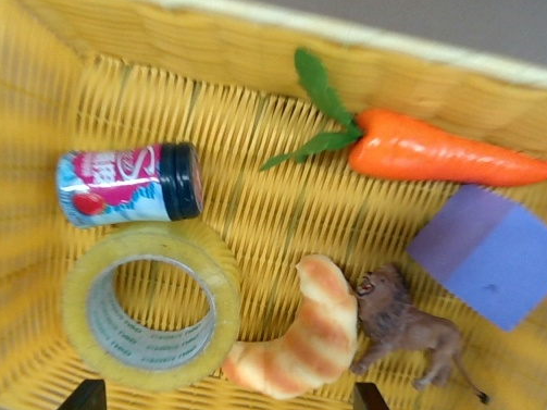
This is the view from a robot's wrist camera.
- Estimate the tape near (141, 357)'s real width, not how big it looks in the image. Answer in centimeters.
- about 11.0 cm
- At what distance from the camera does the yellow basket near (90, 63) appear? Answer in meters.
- about 0.264 m
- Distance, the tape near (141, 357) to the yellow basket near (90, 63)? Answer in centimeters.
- about 19.4 cm
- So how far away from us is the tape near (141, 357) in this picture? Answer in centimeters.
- about 28.5 cm
